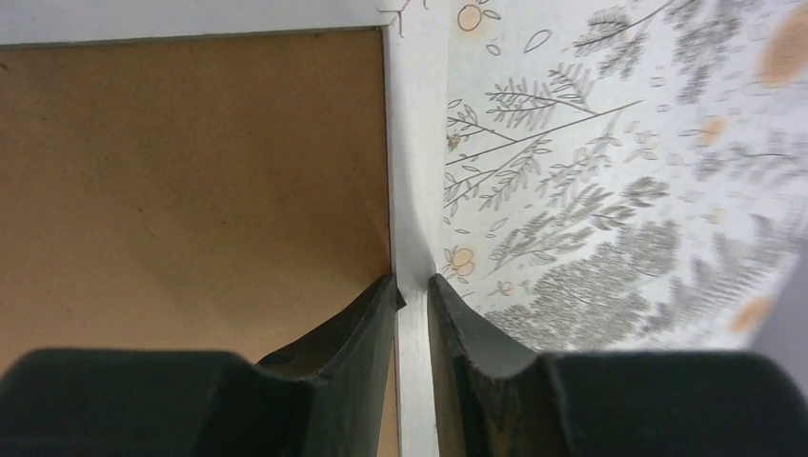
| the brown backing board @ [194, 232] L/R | Left. |
